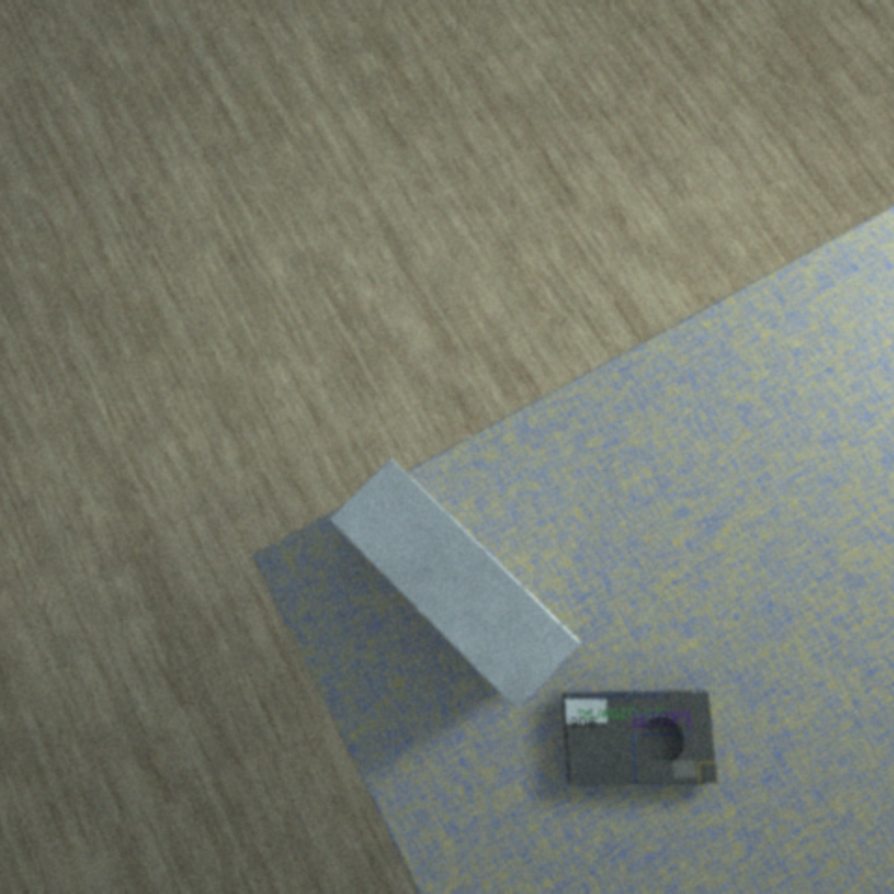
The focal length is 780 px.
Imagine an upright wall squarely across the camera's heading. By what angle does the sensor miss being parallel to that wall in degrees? 78°
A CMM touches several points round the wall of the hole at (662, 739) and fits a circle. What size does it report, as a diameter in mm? 29mm
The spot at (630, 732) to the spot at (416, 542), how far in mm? 201mm
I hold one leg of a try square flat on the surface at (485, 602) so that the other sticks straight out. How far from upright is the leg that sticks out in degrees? 0°
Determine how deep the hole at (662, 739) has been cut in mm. 6mm
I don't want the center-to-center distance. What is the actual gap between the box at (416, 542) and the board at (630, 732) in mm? 26mm
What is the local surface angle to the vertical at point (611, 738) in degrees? 90°
